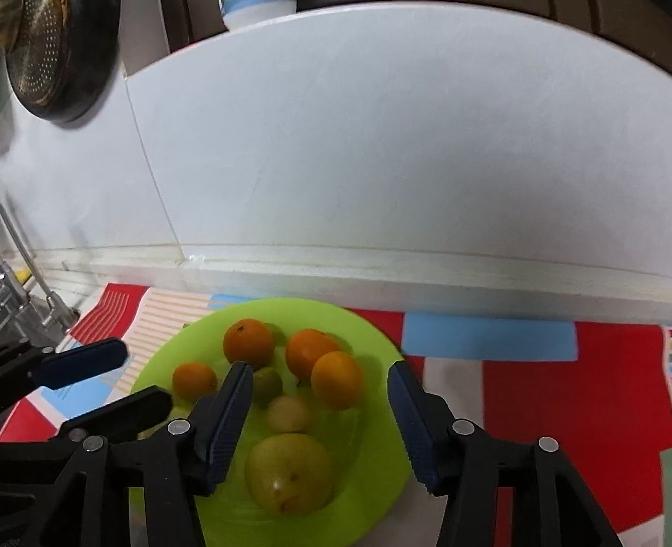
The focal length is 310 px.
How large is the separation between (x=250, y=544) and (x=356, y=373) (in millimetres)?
129

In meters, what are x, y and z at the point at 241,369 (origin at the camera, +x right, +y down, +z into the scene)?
(-0.036, 0.036, 0.109)

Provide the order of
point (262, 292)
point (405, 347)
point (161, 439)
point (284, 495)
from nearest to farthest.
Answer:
point (161, 439), point (284, 495), point (405, 347), point (262, 292)

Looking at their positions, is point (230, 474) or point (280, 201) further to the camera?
point (280, 201)

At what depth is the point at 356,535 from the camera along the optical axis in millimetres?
118

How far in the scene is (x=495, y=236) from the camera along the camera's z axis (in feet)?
0.713

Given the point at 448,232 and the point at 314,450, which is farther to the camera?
the point at 448,232

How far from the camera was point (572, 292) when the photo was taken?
0.207 m

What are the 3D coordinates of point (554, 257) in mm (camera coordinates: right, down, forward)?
(184, -15, 211)

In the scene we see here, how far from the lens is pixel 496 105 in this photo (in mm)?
158

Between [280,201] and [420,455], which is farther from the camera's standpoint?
[280,201]

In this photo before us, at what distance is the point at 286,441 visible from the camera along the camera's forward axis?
5.50 inches

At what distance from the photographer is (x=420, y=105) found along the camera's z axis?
0.173 metres

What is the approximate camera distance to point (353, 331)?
0.777ft

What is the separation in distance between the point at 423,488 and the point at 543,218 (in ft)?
0.684

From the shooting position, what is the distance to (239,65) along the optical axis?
17.6cm

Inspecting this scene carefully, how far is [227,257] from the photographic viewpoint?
0.969ft

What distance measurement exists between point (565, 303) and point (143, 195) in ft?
1.372

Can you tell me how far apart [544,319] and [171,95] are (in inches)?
14.57

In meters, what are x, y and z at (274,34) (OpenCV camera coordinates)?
(-0.039, -0.162, 0.159)

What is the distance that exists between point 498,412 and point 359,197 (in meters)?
0.189

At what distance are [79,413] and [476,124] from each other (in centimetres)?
41.4

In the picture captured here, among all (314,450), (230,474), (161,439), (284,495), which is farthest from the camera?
(230,474)
